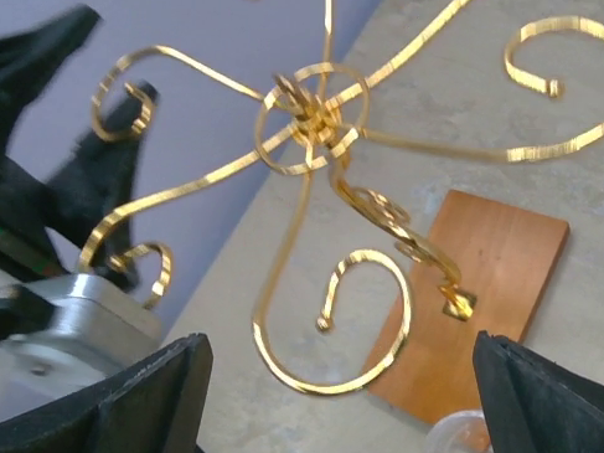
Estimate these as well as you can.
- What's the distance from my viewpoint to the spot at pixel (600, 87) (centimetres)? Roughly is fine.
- 50 centimetres
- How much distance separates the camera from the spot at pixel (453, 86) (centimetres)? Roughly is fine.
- 60 centimetres
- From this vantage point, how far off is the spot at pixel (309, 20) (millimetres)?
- 681 millimetres
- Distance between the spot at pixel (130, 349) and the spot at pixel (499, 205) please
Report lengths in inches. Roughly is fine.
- 15 inches
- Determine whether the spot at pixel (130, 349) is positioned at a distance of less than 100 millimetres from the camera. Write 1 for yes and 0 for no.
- 0
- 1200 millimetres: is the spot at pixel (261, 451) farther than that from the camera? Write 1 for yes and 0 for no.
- 0
